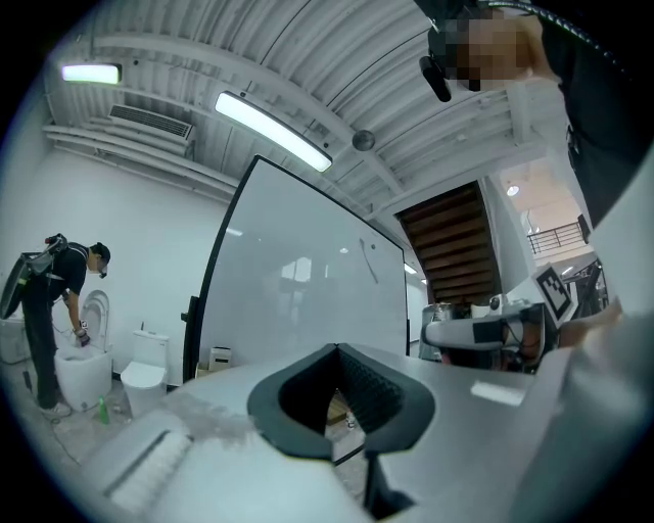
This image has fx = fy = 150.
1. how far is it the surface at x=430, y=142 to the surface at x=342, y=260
about 1789 mm
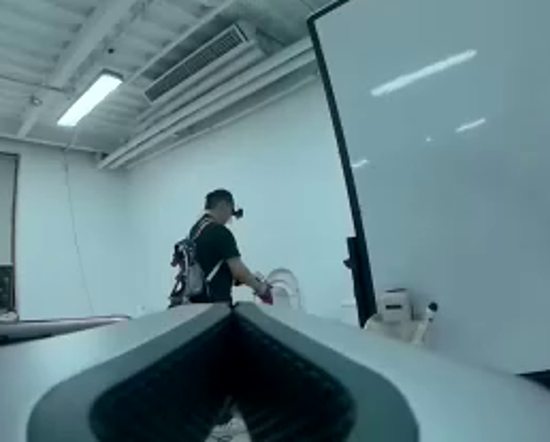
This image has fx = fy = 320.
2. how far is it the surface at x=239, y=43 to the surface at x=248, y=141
about 1119 mm
